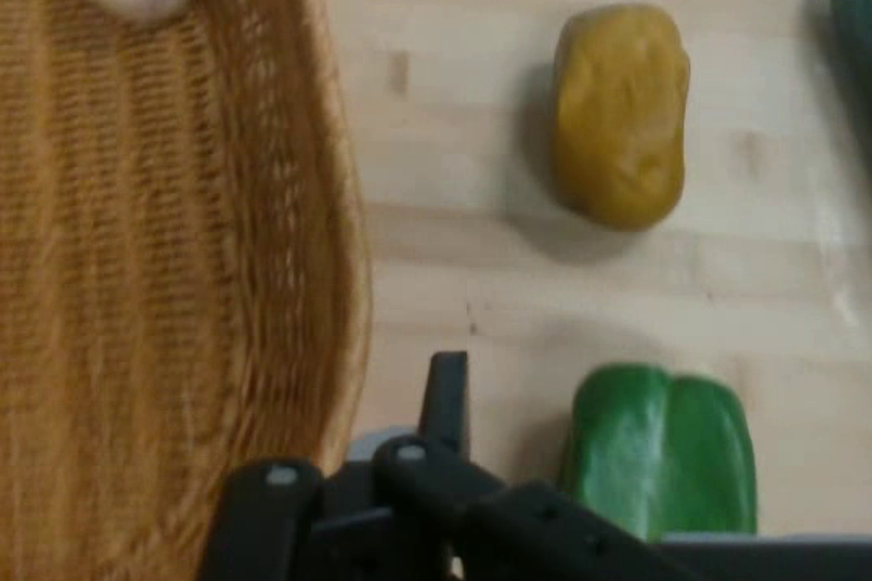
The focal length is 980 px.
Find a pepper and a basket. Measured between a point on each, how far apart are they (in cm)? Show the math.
Pepper: at (665, 447), depth ≈ 33.5 cm
Basket: at (196, 305), depth ≈ 37.4 cm
Difference in the image plane ≈ 17.8 cm
Depth difference = 37.4 - 33.5 = 3.9 cm
Straight-line distance = √(difference in the image plane² + depth difference²) = √(17.8² + 3.9²) = 18.2 cm
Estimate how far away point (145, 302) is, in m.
0.37
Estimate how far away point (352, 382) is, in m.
0.30
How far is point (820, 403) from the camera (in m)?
0.40
